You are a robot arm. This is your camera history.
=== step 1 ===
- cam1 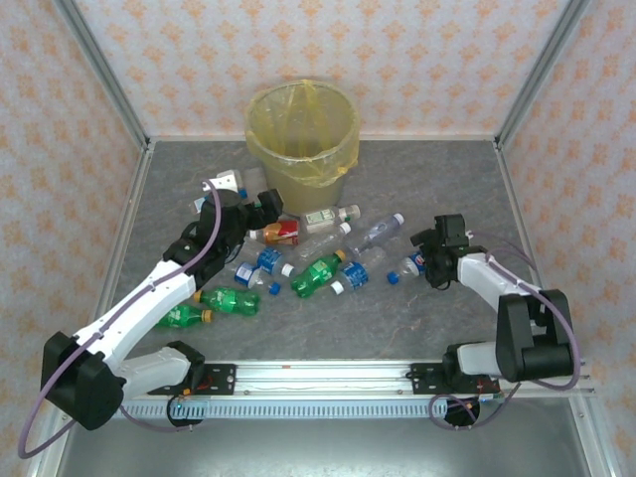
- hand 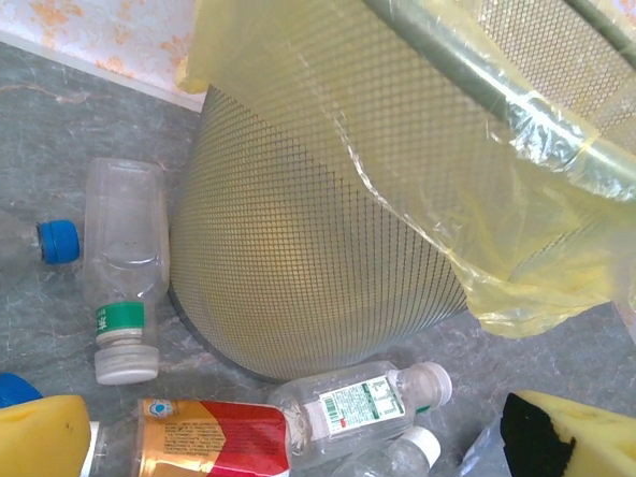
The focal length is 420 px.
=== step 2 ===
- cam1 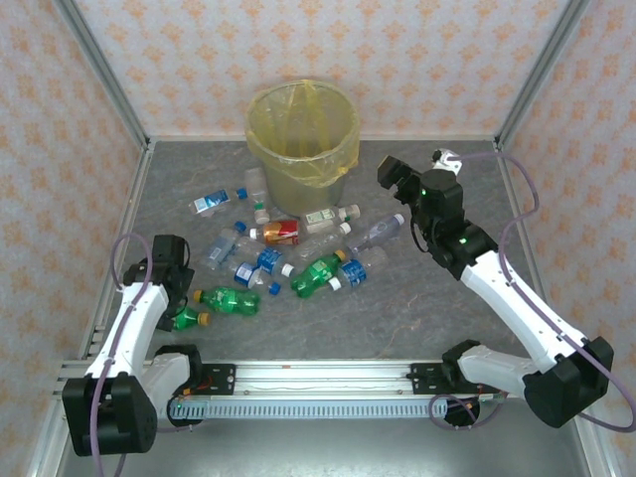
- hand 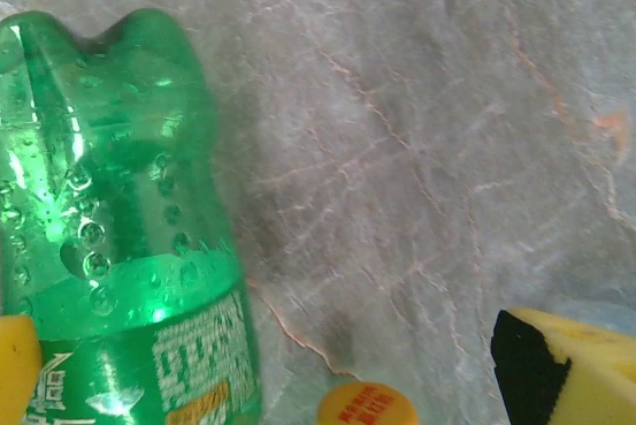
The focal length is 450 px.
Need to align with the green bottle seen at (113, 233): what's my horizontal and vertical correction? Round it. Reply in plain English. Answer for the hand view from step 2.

Move 3 cm to the left and 2 cm up.

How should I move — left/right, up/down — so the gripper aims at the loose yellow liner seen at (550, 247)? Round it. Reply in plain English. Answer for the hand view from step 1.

Move 9 cm to the right and 1 cm up.

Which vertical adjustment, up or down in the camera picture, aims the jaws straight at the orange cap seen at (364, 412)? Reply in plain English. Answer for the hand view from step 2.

Down from the camera's view.

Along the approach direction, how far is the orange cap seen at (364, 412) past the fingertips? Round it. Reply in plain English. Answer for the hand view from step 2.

About 2 cm, forward only.

